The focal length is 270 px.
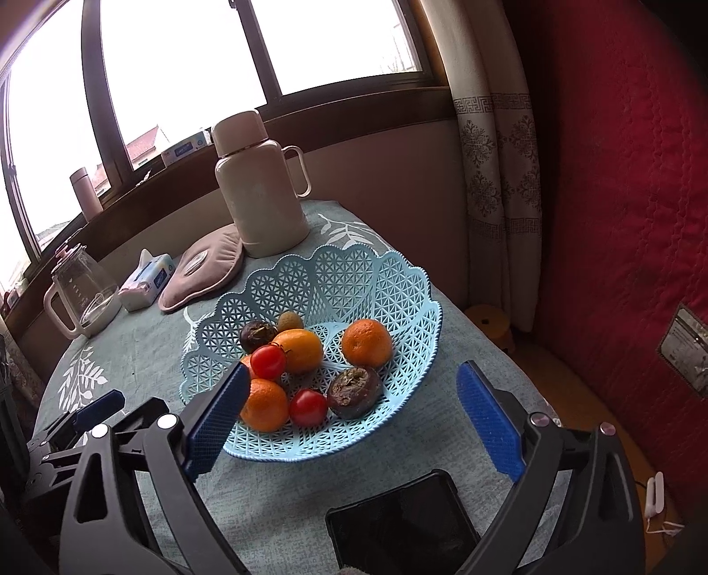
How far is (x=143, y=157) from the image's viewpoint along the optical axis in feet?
1.92

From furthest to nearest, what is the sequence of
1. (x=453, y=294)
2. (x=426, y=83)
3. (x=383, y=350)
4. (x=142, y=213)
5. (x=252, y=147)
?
(x=453, y=294)
(x=426, y=83)
(x=142, y=213)
(x=252, y=147)
(x=383, y=350)

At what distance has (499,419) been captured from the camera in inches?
2.90

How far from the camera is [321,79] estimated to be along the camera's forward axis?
25.39 inches

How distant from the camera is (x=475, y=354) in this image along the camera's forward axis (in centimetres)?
19.7

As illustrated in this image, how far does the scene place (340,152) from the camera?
0.66 meters

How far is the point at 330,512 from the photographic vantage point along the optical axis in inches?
4.74

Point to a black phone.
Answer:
(398, 527)

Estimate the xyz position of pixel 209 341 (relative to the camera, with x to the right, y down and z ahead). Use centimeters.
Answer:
(-13.6, 4.9, 23.3)

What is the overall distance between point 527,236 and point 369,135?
0.59 m

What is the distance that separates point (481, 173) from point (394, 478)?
822mm

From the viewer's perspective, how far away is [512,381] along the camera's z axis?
171mm

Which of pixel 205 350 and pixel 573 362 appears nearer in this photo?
pixel 205 350

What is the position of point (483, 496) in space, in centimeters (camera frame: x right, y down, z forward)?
(7.7, 11.9, 10.9)

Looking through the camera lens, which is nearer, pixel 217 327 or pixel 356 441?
pixel 356 441

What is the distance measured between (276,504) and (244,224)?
40.6cm

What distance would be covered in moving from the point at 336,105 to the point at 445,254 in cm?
63.3

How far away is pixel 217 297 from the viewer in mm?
367
